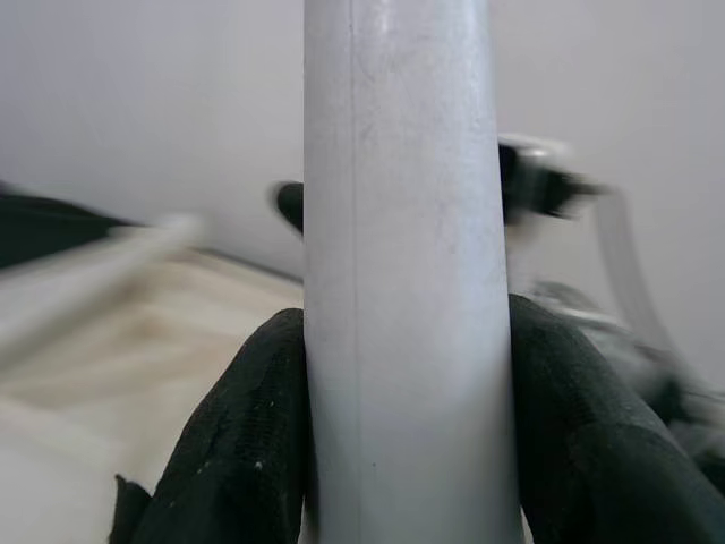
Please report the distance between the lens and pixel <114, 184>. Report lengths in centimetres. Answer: 80.9
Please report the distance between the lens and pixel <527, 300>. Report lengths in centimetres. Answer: 8.5
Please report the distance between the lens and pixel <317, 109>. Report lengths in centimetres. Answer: 8.1
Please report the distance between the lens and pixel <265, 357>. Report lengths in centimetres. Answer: 7.4
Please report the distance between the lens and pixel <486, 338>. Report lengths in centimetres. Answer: 7.3
